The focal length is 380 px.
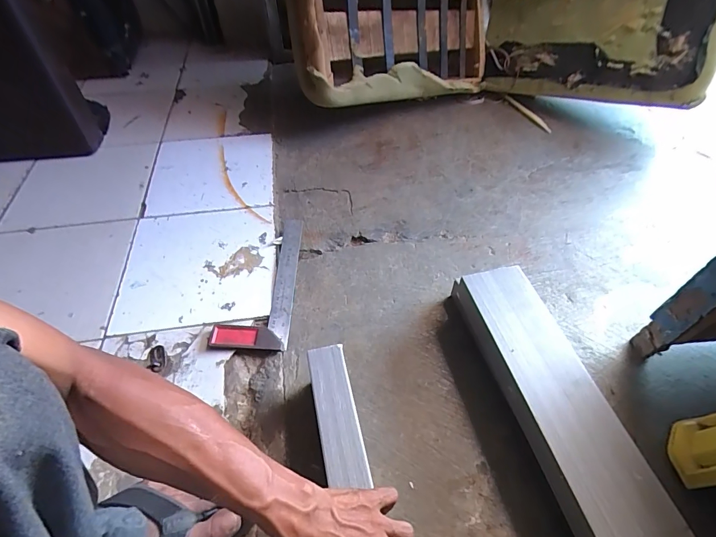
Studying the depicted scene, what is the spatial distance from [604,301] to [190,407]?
0.711 m

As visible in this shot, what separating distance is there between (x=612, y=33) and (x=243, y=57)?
109.9cm

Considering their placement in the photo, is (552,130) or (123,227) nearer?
(123,227)

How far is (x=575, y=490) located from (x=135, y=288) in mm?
746

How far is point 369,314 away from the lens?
690mm

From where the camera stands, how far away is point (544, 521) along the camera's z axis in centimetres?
49.6

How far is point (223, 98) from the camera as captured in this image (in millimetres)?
1117

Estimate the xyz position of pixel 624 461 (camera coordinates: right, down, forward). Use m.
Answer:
(0.308, 0.223, 0.440)

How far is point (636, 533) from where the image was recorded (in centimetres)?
39.6

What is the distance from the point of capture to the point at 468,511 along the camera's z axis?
1.642 feet

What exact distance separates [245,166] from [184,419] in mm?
697

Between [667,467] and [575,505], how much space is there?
0.207 metres

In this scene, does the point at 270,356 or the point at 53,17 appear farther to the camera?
the point at 53,17

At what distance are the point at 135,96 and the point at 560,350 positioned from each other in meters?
1.259

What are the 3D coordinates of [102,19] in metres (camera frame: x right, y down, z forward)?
(-0.719, -0.703, 1.074)

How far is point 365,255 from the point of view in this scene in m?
0.777

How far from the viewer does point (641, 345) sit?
63.2 cm

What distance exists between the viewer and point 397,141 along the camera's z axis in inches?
40.59

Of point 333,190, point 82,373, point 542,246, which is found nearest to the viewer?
point 82,373

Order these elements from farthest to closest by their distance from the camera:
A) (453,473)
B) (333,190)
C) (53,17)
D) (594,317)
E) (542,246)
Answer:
(53,17) > (333,190) > (542,246) > (594,317) > (453,473)

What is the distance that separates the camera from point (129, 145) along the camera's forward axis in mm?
973

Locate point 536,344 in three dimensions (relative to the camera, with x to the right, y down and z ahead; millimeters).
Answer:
(255, 108, 544)

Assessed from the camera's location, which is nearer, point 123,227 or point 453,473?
point 453,473
